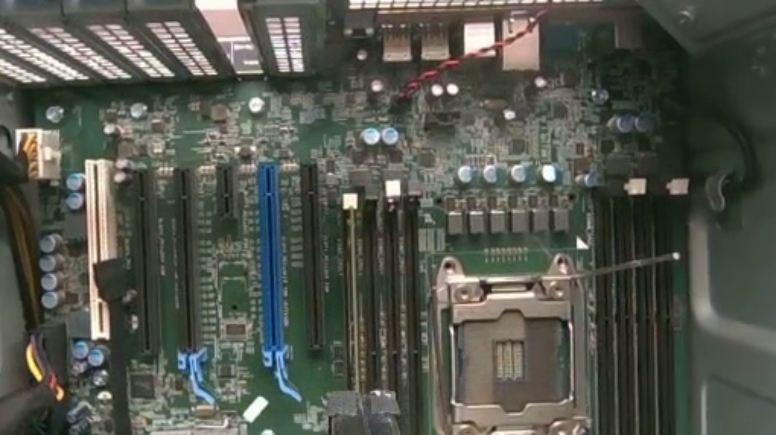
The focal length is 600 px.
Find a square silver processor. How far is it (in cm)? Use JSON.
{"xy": [512, 388], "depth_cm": 29.5}
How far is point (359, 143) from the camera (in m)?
0.298
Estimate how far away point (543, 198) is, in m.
0.297
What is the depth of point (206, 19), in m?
0.205
